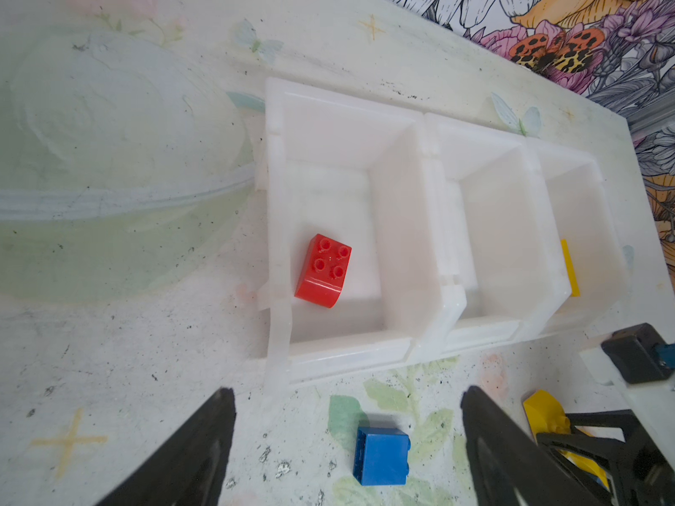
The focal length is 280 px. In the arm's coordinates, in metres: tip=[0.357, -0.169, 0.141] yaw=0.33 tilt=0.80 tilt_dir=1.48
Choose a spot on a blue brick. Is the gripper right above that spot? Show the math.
Blue brick: pixel (384, 445)
Spot straight below the gripper: (296, 369)
Gap right in the picture ≈ 0.075 m
Gap up in the picture ≈ -0.058 m
Picture right, in the arm's axes = (cos(yaw), sin(yaw)) = (cos(0.33), sin(0.33)) = (0.946, 0.324)
Picture up, in the arm's axes = (-sin(yaw), cos(yaw)) = (-0.324, 0.946)
Move = gap right × picture right + gap up × picture up = 0.075 × (0.946, 0.324) + (-0.058) × (-0.324, 0.946) = (0.090, -0.031) m
Goal = tip + move = (0.357, -0.169) + (0.090, -0.031) = (0.447, -0.200) m
Distance to move = √(0.090² + (-0.031)²) = 0.095 m
Lined up (within 0.02 m)? 0.095 ≥ 0.02, so no
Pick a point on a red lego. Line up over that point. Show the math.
Red lego: pixel (322, 276)
Spot straight below the gripper: (296, 369)
Gap right in the picture ≈ 0.023 m
Gap up in the picture ≈ 0.057 m
Picture right, in the arm's axes = (cos(yaw), sin(yaw)) = (cos(0.33), sin(0.33)) = (0.946, 0.324)
Picture up, in the arm's axes = (-sin(yaw), cos(yaw)) = (-0.324, 0.946)
Move = gap right × picture right + gap up × picture up = 0.023 × (0.946, 0.324) + 0.057 × (-0.324, 0.946) = (0.003, 0.061) m
Goal = tip + move = (0.357, -0.169) + (0.003, 0.061) = (0.360, -0.108) m
Distance to move = √(0.003² + 0.061²) = 0.061 m
Already lined up (within 0.02 m)? 0.061 ≥ 0.02, so no
